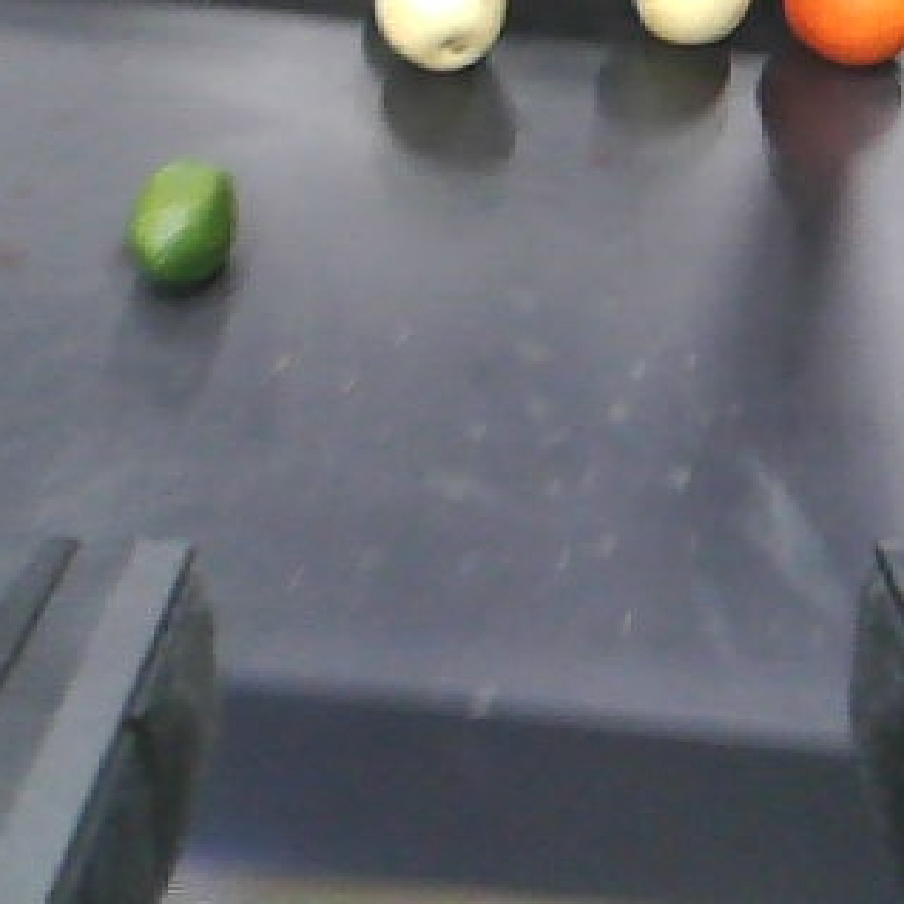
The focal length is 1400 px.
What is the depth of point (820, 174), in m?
0.834
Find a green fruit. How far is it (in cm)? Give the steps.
Location: (180, 234)
Opposite edges: (135, 212), (234, 237)
Span in pixels = √((234 − 135)² + (237 − 212)²) = 102 px
True span ≈ 4.8 cm
Depth = focal length × true span ÷ span in pixels = 1400 × 4.8 ÷ 102 = 65.9 cm
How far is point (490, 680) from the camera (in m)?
0.443
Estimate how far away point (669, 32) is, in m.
0.940
